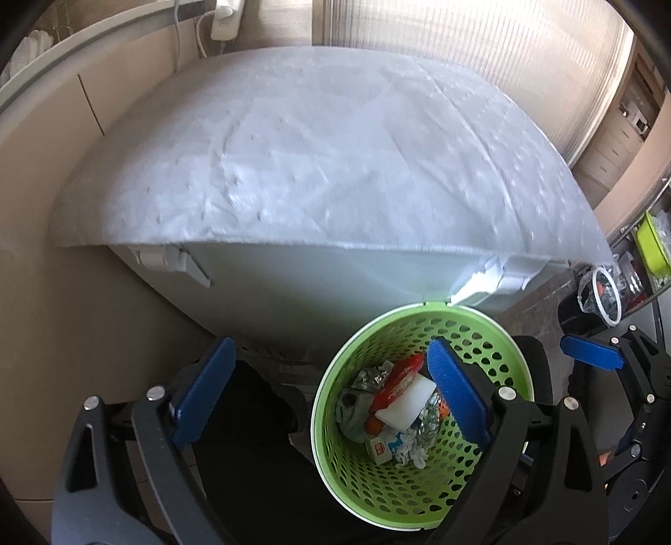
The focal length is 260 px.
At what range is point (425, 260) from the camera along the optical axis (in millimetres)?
198

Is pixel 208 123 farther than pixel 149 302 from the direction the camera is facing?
No

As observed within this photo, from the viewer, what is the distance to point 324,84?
0.659 feet

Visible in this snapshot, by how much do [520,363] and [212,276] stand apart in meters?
0.37

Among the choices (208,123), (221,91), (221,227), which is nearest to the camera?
(221,227)

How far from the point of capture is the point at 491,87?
11.08 inches

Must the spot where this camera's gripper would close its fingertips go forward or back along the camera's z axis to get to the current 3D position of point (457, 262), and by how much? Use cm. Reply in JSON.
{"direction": "forward", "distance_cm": 6.7}

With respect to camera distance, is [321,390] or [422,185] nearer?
[422,185]

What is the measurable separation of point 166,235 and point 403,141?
6.32 inches

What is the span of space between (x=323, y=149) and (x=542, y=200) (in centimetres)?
16.9

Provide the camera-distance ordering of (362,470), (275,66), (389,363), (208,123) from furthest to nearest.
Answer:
(389,363) > (362,470) > (275,66) > (208,123)

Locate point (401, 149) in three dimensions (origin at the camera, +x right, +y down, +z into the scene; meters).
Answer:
(0.046, -0.080, 0.149)

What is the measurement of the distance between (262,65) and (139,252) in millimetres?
267

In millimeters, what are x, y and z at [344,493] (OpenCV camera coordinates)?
(13, 211, 181)

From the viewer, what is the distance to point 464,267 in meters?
0.20

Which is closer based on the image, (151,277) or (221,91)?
(221,91)

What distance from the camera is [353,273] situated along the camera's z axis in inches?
8.88

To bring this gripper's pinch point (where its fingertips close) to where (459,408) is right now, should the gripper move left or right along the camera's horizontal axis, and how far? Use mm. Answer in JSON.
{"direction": "right", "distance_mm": 46}

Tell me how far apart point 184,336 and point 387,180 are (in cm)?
44.4

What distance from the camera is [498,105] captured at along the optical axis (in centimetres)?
23.4

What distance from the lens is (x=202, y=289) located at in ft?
0.94

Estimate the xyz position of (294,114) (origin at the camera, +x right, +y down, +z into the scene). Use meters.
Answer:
(-0.027, -0.120, 0.167)

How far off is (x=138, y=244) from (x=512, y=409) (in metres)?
0.20

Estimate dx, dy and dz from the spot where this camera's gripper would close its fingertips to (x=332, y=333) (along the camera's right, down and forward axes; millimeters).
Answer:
(4, 63, 286)

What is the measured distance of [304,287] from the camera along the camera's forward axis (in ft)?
0.84

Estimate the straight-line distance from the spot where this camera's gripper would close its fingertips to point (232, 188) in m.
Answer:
0.10

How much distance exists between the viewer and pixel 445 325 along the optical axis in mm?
301
